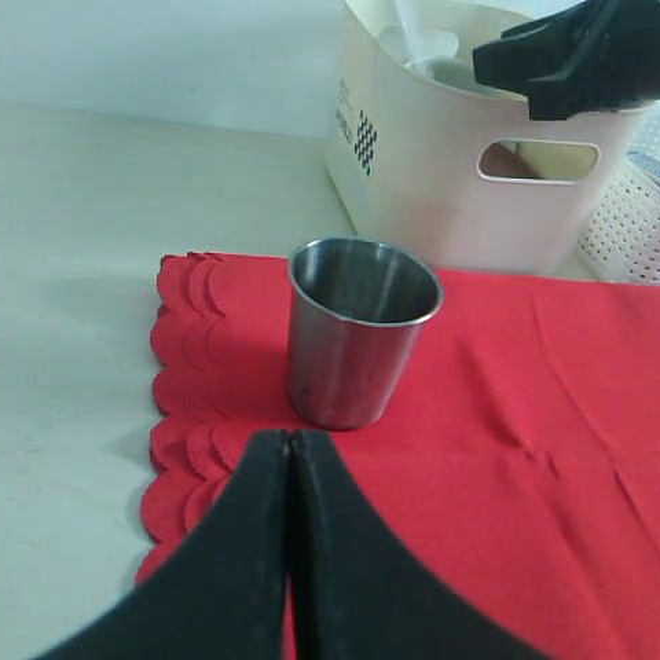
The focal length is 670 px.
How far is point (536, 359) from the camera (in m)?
0.419
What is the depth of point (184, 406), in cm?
35.3
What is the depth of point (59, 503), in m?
0.302
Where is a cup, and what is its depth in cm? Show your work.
Location: (366, 296)
Edges: (361, 426), (367, 241)
Apparent span = sqrt((367 - 361)**2 + (426 - 241)**2) = 185 px
True span ~ 9.6 cm
Distance from the camera = focal length * true span / apparent span = 670 * 9.6 / 185 = 34.8 cm
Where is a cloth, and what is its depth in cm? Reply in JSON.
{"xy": [546, 457], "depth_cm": 36.0}
